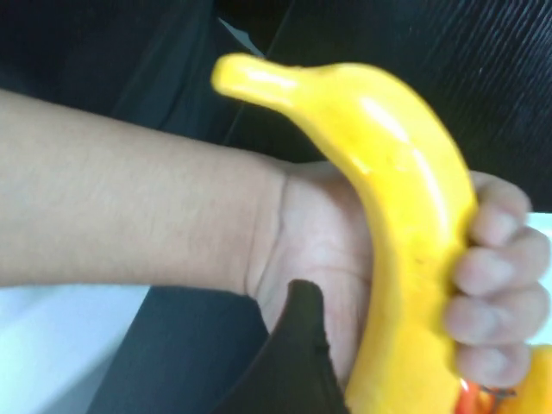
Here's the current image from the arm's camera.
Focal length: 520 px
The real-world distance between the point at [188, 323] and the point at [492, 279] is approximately 34.8 cm.
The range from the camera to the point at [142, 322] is 50.1 cm.
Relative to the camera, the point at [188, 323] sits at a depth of 47.8 cm.
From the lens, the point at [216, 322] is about 46.0 cm away.
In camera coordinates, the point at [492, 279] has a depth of 17.4 cm.
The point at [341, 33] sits 37.3 cm from the camera.
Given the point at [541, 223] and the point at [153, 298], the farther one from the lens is the point at [153, 298].
